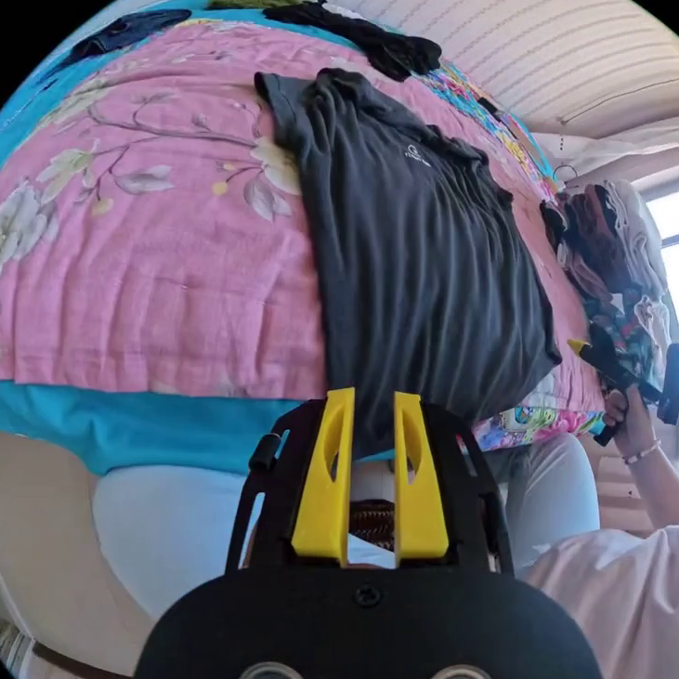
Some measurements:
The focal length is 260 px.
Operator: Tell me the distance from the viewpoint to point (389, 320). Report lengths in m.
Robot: Approximately 0.211 m.
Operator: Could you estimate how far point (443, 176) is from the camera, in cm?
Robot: Approximately 35.3 cm.
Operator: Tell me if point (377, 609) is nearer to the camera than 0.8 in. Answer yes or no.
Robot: No.
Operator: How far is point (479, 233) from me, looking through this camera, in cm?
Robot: Approximately 32.4 cm.
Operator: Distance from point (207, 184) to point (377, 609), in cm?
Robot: Approximately 25.6 cm.
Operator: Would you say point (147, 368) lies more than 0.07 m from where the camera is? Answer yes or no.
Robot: Yes.
